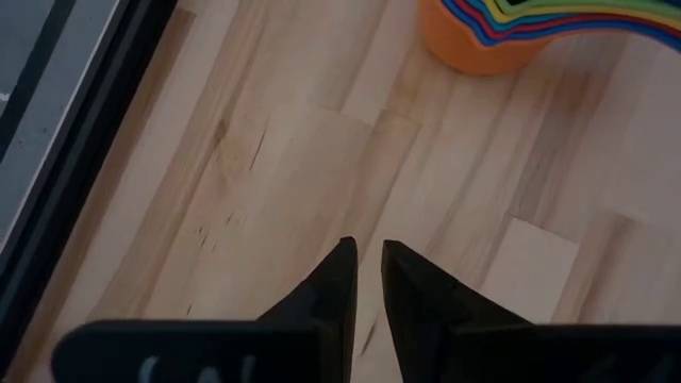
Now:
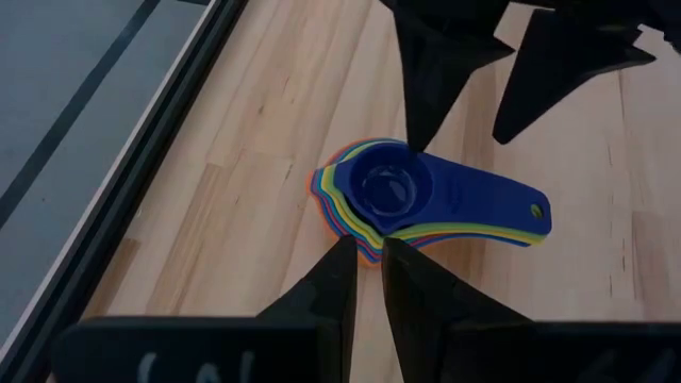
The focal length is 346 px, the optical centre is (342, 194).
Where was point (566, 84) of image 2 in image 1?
moved
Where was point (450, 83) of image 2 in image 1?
moved
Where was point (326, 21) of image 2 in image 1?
out of view
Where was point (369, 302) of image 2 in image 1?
[453, 114]
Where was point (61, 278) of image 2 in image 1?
[112, 39]
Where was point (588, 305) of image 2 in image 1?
out of view
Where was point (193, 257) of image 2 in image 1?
[253, 38]
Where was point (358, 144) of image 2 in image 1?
out of view
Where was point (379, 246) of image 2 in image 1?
[503, 15]
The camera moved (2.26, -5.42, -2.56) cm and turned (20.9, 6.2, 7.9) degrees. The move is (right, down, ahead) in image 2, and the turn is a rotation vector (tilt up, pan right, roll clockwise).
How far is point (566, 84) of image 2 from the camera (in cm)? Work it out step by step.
Match in image 1: it moved, so can't triangulate
Depth by eye ≈ 17.9 cm
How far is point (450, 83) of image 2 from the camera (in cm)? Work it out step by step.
Match in image 1: it moved, so can't triangulate
Depth by eye ≈ 14.9 cm
